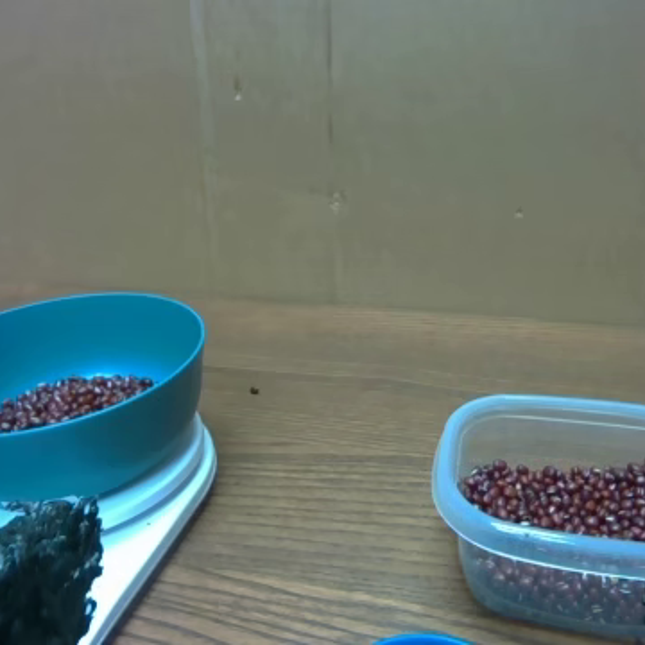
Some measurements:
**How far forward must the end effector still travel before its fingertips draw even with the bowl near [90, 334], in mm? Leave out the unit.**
295

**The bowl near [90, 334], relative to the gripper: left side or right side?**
left

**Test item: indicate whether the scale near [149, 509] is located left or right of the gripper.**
left

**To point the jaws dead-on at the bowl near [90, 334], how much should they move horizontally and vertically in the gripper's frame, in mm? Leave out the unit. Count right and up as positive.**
(-211, -108)

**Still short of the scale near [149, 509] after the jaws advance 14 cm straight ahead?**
Yes

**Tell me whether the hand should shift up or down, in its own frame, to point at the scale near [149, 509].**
down

